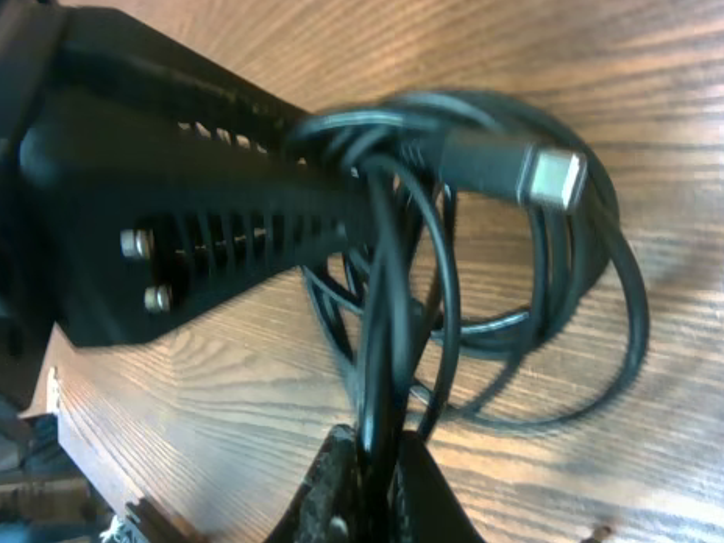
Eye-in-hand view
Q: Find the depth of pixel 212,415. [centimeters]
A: About 44.5 cm.
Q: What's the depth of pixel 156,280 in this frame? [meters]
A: About 0.122 m.
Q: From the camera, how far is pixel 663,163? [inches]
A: About 6.8 in.
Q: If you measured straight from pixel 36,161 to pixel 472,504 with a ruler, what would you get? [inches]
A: About 9.0 in.
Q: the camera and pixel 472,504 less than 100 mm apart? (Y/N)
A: N.
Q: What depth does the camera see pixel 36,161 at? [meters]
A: About 0.088 m.
